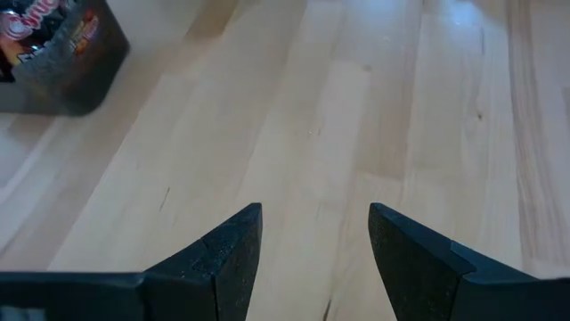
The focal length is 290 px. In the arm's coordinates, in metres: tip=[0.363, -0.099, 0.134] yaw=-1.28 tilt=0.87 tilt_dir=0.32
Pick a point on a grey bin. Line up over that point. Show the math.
Grey bin: at (64, 80)
Going straight down, the gripper lands at: (306, 274)
Offset right in the image ~ -0.239 m
Offset up in the image ~ 0.176 m
Image right, in the arm's axes = (cos(yaw), sin(yaw)) = (cos(-1.28), sin(-1.28)) = (0.287, -0.958)
Image up, in the arm's axes = (-sin(yaw), cos(yaw)) = (0.958, 0.287)
Move = offset right * image right + offset up * image up = -0.239 * (0.287, -0.958) + 0.176 * (0.958, 0.287) = (0.100, 0.279) m
Goal = tip + move = (0.363, -0.099) + (0.100, 0.279) = (0.463, 0.180) m
Distance to move = sqrt(0.100**2 + 0.279**2) = 0.296 m
Lined up to begin with (within 0.02 m)? 0.296 >= 0.02, so no
